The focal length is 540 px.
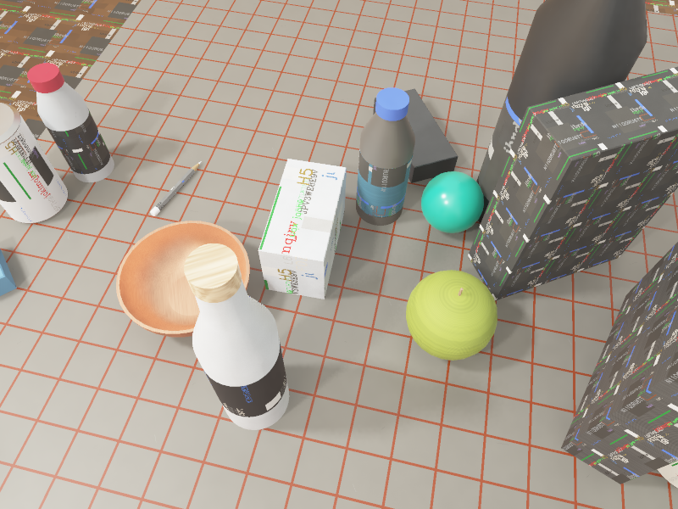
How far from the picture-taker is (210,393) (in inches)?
19.60

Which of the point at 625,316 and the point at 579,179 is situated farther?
the point at 625,316

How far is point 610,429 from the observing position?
1.332ft

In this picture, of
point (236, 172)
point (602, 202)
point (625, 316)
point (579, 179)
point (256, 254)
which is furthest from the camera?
point (236, 172)

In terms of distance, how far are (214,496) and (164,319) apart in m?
0.17

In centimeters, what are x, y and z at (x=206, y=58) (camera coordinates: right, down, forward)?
(-18.8, -27.7, 76.0)

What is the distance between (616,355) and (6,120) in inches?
23.78

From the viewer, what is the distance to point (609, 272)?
577mm

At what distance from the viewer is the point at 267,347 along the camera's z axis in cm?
36.9

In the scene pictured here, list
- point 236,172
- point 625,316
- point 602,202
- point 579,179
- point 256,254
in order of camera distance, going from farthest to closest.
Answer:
point 236,172 → point 256,254 → point 625,316 → point 602,202 → point 579,179

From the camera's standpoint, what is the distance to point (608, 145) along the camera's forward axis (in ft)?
1.27

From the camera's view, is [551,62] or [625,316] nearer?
[551,62]

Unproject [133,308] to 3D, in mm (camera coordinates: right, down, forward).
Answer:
(-197, 52, 514)

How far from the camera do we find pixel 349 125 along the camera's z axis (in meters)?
0.69

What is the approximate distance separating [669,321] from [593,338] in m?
0.16

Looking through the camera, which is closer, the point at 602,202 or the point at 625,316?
the point at 602,202

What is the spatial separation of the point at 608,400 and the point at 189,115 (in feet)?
1.88

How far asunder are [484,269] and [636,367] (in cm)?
18.9

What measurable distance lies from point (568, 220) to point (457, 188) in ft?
0.41

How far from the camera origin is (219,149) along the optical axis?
665mm

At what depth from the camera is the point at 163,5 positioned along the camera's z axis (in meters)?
0.83

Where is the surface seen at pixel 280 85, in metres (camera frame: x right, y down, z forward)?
(-0.079, -0.231, 0.732)

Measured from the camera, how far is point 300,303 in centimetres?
55.1
